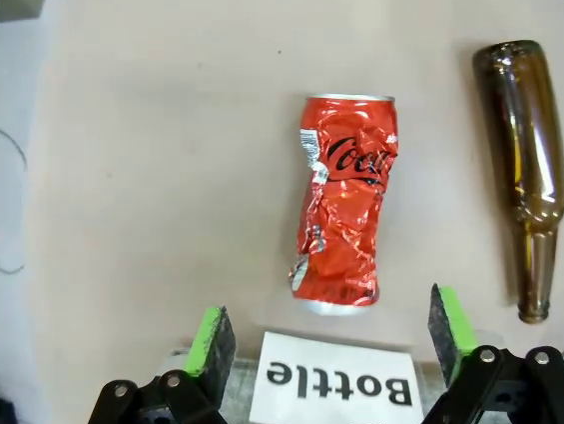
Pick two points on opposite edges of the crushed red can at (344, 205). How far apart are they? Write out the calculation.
True span: about 12.0 cm
Edges: (337, 314), (352, 95)
Apparent span = sqrt((352 - 337)^2 + (314 - 95)^2) = 220 px
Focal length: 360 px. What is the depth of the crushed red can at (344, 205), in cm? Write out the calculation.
Depth = focal length * true span / apparent span = 360 * 12.0 / 220 = 19.6 cm
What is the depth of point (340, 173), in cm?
19.1
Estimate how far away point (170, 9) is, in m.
0.21
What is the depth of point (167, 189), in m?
0.23
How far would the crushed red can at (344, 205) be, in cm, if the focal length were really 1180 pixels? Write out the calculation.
Depth = focal length * true span / apparent span = 1180 * 12.0 / 220 = 64.4 cm
